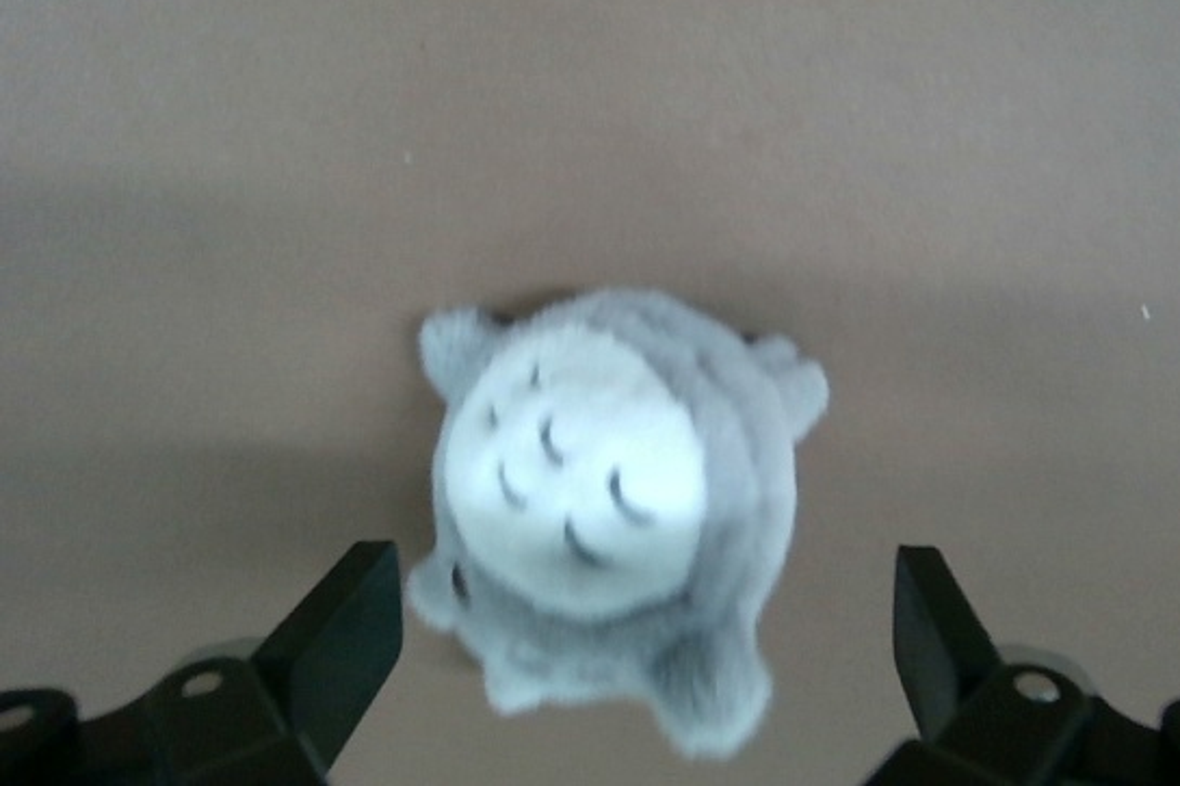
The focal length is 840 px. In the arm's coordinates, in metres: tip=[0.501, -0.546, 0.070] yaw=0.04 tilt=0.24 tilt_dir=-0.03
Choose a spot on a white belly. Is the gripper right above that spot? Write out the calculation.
White belly: pixel (609, 494)
Where the gripper would land: (644, 585)
Offset right in the picture ≈ -0.006 m
Offset up in the picture ≈ 0.019 m
Picture right, in the arm's axes = (cos(yaw), sin(yaw)) = (cos(0.04), sin(0.04)) = (0.999, 0.040)
Picture up, in the arm's axes = (-sin(yaw), cos(yaw)) = (-0.040, 0.999)
Move = offset right × picture right + offset up × picture up = -0.006 × (0.999, 0.040) + 0.019 × (-0.040, 0.999) = (-0.007, 0.019) m
New position = tip + move = (0.501, -0.546) + (-0.007, 0.019) = (0.494, -0.527) m
Length of the move = √((-0.007)² + 0.019²) = 0.02025 m
Lined up (within 0.02 m)? 0.02025 ≥ 0.02, so no
